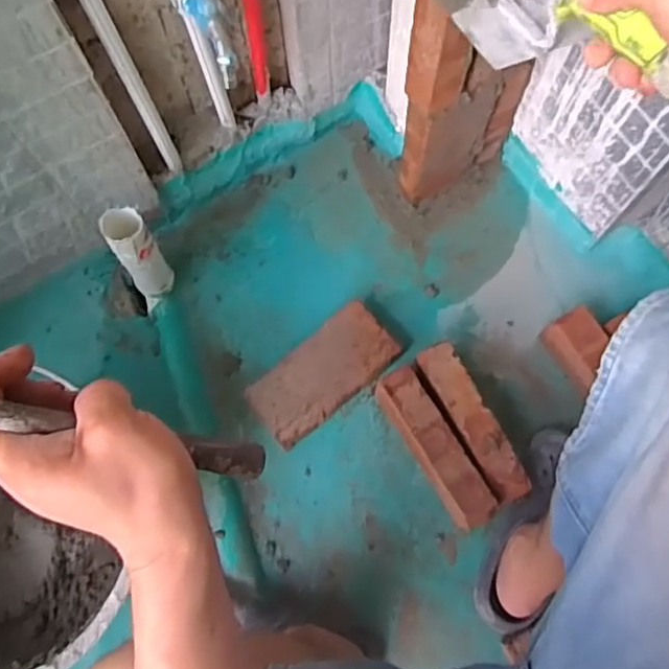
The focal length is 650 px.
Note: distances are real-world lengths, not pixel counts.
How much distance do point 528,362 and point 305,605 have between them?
46.3 centimetres

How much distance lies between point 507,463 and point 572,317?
218 mm

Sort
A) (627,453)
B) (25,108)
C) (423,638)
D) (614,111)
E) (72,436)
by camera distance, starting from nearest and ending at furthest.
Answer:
(72,436) → (627,453) → (25,108) → (614,111) → (423,638)

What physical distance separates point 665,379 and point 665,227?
1.519ft

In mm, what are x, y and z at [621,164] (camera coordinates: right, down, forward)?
(353, -209, 786)

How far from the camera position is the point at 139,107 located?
794mm

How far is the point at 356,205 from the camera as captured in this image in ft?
3.31

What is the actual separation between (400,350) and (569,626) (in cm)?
48.4

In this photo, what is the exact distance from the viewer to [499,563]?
82.3cm

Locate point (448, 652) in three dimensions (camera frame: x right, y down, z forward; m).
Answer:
(0.147, 0.408, 0.827)

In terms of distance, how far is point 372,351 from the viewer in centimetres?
90.3

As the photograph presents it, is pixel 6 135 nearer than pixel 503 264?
Yes

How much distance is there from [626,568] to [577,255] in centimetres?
59.4

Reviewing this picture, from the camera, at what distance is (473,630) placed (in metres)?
0.83

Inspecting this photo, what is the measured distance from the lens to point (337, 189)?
1.02m

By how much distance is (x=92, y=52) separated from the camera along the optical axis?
2.333 ft

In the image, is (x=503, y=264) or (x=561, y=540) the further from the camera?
(x=503, y=264)

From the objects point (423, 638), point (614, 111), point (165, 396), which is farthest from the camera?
point (165, 396)

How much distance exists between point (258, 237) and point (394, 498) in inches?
17.51

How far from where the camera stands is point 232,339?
965 millimetres

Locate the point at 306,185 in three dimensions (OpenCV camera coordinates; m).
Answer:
(-0.044, -0.238, 1.029)

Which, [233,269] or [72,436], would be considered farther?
[233,269]

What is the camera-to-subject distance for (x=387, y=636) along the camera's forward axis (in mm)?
838
